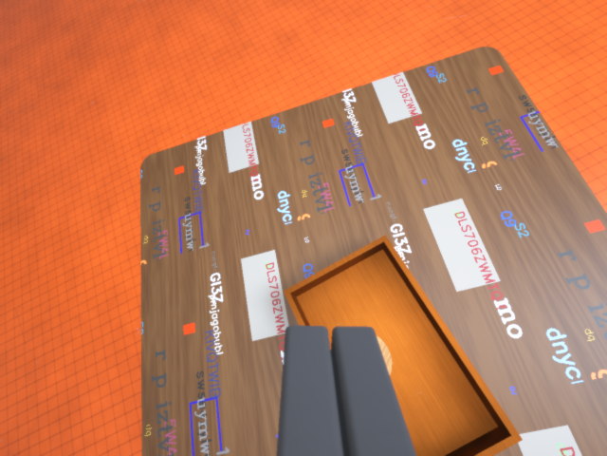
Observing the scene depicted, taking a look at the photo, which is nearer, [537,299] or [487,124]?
[537,299]

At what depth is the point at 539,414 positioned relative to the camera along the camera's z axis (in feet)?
0.75

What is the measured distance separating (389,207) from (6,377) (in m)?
0.44

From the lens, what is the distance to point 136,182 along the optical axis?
38.7 cm

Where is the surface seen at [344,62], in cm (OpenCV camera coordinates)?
(5.2, -20.8, 38.6)

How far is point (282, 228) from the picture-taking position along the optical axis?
323 mm

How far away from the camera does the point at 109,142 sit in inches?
16.61

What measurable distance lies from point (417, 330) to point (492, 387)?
0.217 feet

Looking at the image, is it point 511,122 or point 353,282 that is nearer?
point 353,282

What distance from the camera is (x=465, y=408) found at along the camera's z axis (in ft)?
0.78

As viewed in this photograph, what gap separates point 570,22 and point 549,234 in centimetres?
25.5

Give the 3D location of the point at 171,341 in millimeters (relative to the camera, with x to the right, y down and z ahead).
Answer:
(-131, 113, 305)

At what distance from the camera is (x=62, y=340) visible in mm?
331

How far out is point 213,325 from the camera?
0.991 ft

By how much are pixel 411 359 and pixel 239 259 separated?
0.19 m

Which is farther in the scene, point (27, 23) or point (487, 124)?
point (27, 23)

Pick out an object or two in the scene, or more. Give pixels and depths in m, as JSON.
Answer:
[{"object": "tray", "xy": [416, 348], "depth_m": 0.257}]

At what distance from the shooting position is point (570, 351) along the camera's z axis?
23.8cm
